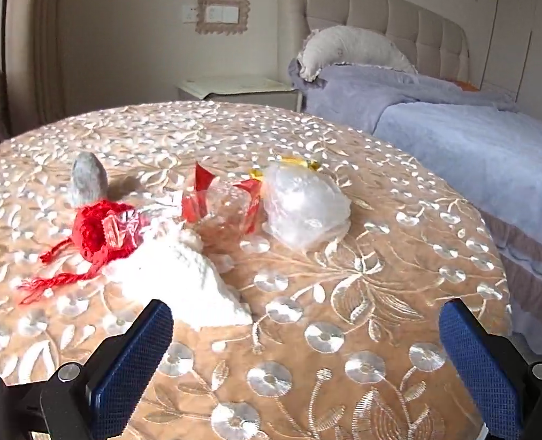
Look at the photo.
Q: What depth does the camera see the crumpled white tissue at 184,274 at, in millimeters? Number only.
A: 200
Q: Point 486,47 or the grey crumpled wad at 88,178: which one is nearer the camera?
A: grey crumpled wad at 88,178
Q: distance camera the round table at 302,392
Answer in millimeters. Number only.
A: 161
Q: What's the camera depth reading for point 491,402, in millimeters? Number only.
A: 61
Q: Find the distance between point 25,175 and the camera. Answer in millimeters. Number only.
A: 347
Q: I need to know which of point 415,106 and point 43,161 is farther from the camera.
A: point 415,106
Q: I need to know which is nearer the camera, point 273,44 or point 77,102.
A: point 77,102
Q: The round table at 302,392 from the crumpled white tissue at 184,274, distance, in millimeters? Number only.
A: 99
